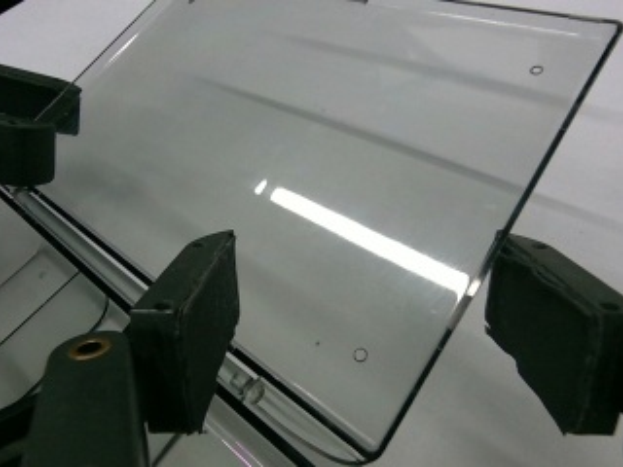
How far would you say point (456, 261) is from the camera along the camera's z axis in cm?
14.2

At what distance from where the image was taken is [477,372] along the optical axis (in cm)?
12.3

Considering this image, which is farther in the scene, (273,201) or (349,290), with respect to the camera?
(273,201)

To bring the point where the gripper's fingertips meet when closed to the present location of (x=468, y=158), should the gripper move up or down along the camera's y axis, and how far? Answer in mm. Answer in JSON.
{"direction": "up", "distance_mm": 39}

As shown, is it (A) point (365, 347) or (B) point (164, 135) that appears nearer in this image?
(A) point (365, 347)

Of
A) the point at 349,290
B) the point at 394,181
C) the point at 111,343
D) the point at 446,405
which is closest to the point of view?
the point at 111,343

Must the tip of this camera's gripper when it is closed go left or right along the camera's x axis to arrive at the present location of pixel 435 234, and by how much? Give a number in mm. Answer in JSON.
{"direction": "right", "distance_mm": 33}

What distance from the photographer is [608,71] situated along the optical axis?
0.181 meters

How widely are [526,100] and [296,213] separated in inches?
4.41

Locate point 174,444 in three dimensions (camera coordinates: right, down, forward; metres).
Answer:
(-0.042, 0.065, 0.131)

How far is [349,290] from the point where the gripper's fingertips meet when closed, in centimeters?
3.8

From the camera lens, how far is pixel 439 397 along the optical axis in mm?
121

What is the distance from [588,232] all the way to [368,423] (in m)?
0.097

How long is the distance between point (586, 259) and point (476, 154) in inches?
2.32

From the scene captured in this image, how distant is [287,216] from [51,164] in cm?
8.7

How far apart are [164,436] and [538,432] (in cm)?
11.0

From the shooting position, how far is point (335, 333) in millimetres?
140

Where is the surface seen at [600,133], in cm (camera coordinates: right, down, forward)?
(11.4, -4.0, 16.2)

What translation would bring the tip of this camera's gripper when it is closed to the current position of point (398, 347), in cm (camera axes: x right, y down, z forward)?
(1.5, 2.7, 2.1)

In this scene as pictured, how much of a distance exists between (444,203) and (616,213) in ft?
0.189

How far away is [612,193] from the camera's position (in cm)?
14.6

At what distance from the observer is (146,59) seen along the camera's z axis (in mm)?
281

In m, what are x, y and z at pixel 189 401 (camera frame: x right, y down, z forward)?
(-0.019, 0.026, 0.065)

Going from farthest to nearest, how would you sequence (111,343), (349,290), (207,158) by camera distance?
1. (207,158)
2. (349,290)
3. (111,343)

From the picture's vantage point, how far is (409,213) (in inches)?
6.34

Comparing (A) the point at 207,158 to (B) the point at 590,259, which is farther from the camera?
(A) the point at 207,158

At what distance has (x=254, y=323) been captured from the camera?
0.490ft
